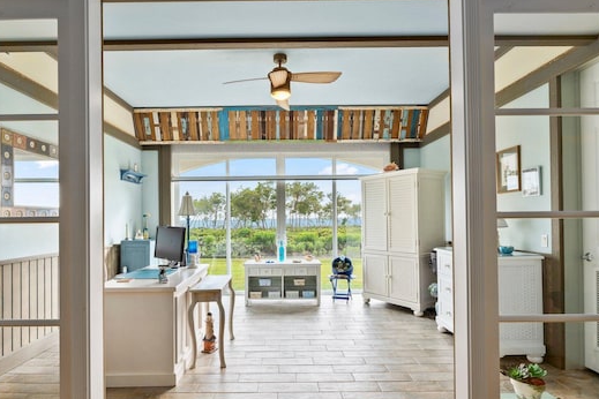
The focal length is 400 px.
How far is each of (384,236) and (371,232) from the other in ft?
0.88

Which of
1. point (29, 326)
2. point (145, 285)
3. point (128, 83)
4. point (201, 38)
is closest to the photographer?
point (29, 326)

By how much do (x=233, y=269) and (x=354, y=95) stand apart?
343 cm

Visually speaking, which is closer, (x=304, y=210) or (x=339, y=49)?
(x=339, y=49)

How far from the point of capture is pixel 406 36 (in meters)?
3.62

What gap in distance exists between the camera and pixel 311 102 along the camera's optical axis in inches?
231

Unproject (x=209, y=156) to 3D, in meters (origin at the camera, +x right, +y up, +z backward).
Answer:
(-1.50, 0.72, -6.62)

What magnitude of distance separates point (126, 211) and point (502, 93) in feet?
17.3

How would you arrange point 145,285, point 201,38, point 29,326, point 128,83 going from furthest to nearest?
point 128,83, point 201,38, point 145,285, point 29,326

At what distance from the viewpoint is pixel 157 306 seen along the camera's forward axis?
298 centimetres

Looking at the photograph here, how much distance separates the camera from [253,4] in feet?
9.86

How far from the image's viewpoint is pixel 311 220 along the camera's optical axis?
6.80 m

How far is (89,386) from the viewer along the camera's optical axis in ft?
4.89

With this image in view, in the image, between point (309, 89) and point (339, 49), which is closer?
point (339, 49)

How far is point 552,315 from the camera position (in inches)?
67.1

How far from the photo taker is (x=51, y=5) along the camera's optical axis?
1.62m

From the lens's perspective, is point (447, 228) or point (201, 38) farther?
point (447, 228)

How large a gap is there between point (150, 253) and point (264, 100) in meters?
2.78

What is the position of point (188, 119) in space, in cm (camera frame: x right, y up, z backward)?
(-170, 122, -610)

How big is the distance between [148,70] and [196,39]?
1113 mm

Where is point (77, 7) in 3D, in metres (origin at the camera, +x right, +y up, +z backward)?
(-0.86, 0.74, -1.55)

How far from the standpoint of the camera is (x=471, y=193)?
1595 millimetres

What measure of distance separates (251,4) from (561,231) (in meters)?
2.49
